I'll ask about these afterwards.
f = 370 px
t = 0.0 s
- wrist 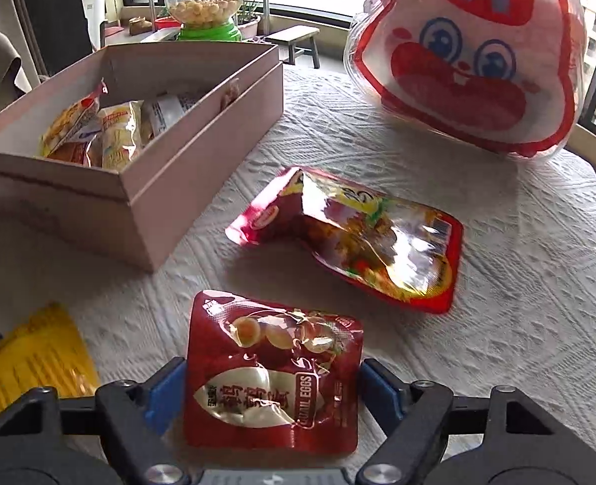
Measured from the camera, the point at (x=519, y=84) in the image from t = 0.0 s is 24cm away.
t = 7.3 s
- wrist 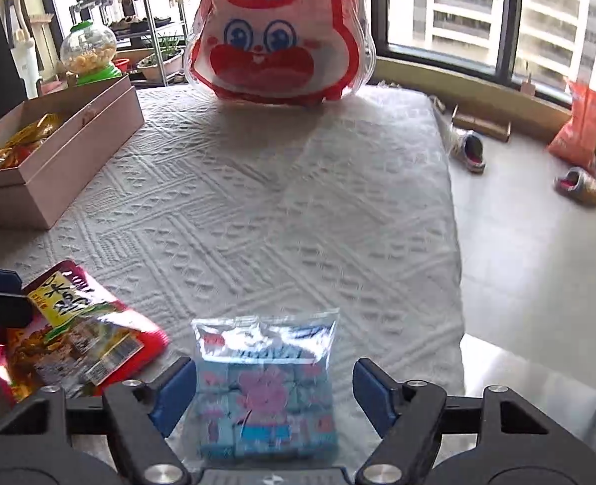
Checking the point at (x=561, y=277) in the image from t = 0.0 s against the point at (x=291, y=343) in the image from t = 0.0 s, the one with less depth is the point at (x=291, y=343) in the image from t = 0.0 s.
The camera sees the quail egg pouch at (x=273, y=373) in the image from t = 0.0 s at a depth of 12cm.
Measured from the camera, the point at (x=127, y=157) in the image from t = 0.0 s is 23cm away.
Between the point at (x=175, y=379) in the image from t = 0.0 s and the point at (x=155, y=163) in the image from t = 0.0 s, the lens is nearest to the point at (x=175, y=379) in the image from t = 0.0 s.
